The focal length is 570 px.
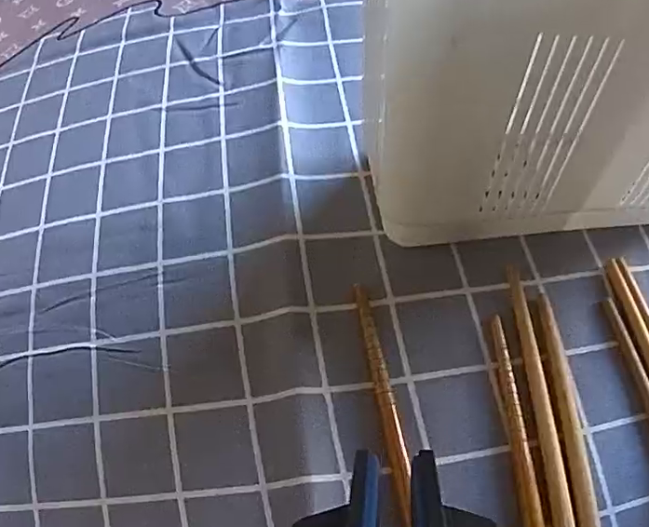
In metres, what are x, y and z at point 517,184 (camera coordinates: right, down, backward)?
(0.059, -0.025, -0.168)

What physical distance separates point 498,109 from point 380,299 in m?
0.078

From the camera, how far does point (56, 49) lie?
0.274m

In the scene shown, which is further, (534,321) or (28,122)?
(28,122)

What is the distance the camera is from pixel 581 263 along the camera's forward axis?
0.639 feet

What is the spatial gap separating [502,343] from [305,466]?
74 millimetres

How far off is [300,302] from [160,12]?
193 mm

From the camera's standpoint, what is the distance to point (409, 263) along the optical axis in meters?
0.197

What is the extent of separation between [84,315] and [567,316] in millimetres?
170

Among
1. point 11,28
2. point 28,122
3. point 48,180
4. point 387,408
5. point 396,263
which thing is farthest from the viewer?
point 11,28

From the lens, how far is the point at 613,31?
0.370ft

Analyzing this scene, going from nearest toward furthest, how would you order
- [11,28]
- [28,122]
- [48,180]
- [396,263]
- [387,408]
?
[387,408], [396,263], [48,180], [28,122], [11,28]

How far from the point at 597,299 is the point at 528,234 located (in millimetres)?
35

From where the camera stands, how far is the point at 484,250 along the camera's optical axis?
19.8 cm

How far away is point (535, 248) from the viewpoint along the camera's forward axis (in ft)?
0.651

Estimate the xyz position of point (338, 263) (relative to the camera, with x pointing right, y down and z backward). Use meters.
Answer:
(0.005, 0.000, -0.198)

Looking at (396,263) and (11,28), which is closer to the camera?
(396,263)

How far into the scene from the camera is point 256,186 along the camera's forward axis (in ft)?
0.710

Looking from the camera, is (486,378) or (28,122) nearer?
(486,378)

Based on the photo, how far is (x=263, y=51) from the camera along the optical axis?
256mm

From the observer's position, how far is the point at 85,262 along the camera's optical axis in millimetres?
204

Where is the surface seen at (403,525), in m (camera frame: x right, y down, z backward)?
(0.022, 0.076, -0.153)

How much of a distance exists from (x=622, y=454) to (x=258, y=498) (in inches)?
4.60
